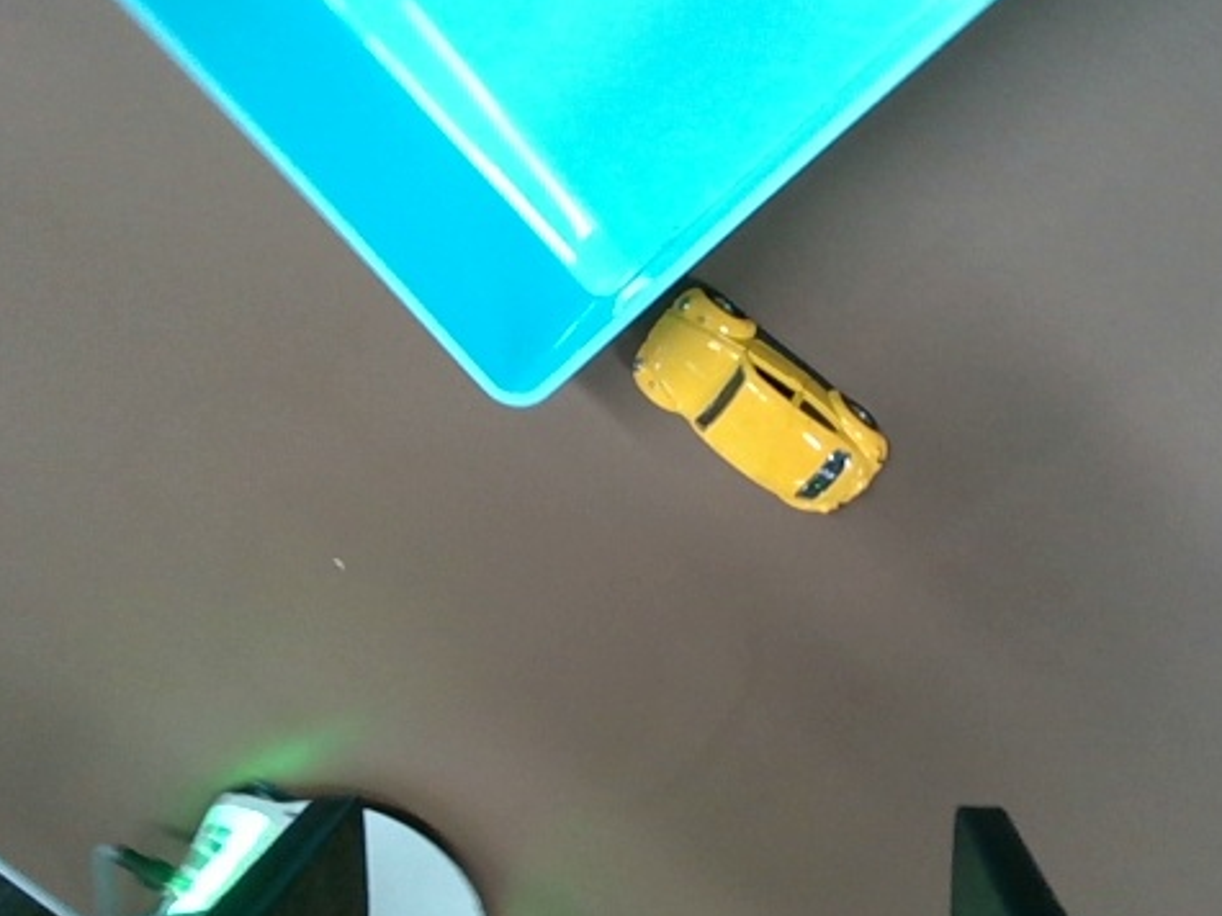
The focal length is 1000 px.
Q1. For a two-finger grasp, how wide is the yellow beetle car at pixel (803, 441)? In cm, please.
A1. approx. 5.0 centimetres

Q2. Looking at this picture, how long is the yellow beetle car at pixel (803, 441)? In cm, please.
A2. approx. 10.4 centimetres

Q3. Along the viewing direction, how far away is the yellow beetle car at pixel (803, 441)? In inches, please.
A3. approx. 15.0 inches

